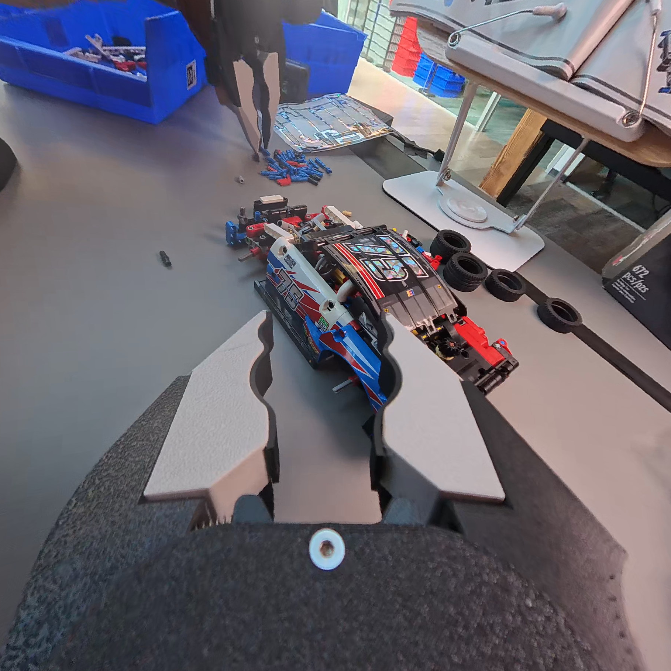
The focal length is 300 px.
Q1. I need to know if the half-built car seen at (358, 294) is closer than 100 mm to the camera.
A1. no

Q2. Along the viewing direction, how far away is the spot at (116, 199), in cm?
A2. roughly 29.2 cm

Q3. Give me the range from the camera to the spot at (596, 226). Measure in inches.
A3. roughly 100.8 in

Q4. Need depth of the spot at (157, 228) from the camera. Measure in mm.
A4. roughly 281 mm

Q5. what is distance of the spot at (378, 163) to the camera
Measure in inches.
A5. roughly 19.7 in

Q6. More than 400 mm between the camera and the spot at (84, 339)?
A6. no

